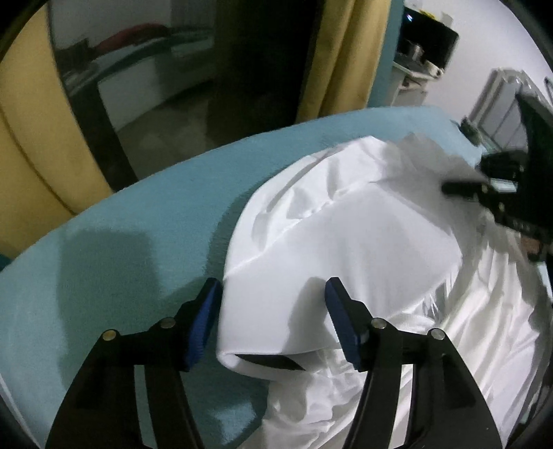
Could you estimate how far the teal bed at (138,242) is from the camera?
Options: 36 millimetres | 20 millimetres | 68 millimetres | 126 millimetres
126 millimetres
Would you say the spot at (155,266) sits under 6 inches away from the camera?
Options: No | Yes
Yes
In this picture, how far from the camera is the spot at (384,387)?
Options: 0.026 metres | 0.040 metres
0.040 metres
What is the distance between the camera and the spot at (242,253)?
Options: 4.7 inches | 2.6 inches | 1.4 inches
4.7 inches
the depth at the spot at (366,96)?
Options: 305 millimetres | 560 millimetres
560 millimetres
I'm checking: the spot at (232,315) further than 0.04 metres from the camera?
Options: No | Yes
Yes
